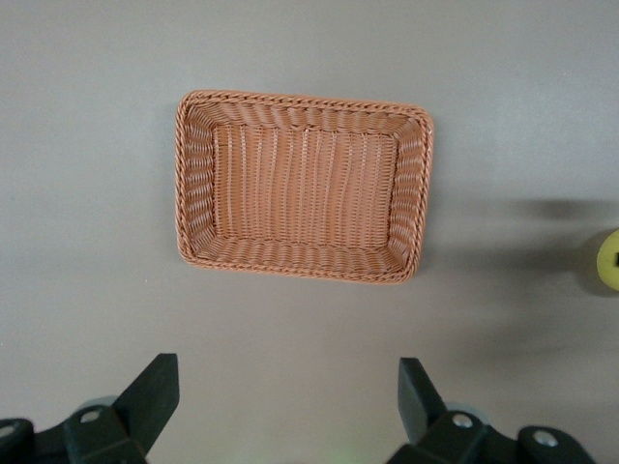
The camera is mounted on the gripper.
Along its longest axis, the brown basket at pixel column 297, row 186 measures 0.344 m.
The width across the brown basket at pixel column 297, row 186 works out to 0.242 m.
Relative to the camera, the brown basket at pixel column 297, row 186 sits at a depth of 0.570 m.
